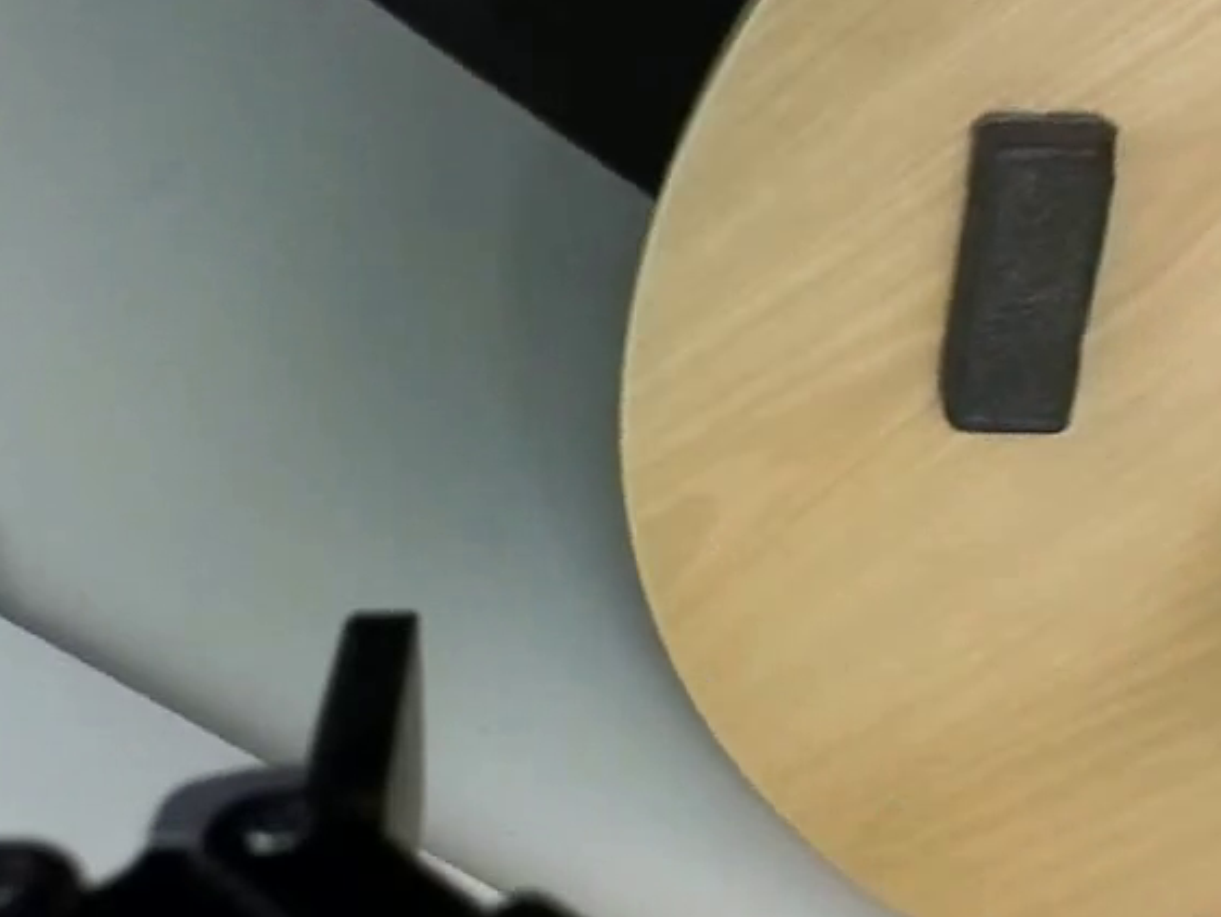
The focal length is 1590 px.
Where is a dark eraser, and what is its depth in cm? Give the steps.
Pixel: (1039, 161)
Opposite edges: (1004, 430), (1049, 114)
Size in the image = √((1049 − 1004)² + (430 − 114)²) = 319 px
Real size ≈ 12.6 cm
Depth = focal length × real size ÷ size in the image = 1590 × 12.6 ÷ 319 = 62.8 cm
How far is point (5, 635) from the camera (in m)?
0.657
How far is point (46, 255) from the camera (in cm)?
82.8
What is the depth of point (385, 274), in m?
0.997
